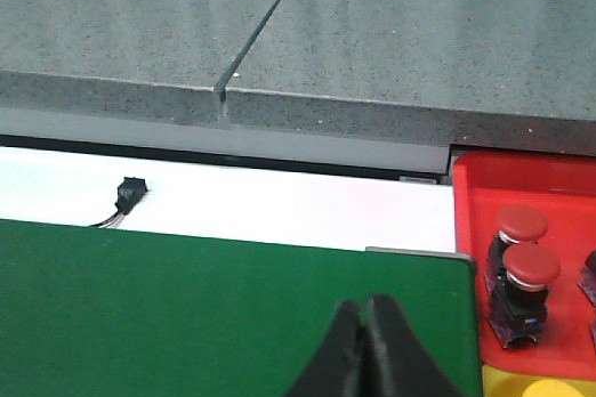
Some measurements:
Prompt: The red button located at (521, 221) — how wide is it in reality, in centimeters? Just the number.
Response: 3.7

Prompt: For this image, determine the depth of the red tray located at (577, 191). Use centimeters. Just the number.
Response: 56.0

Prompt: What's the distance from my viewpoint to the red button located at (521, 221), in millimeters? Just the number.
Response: 416

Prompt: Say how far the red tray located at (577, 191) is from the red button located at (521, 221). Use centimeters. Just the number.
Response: 17.5

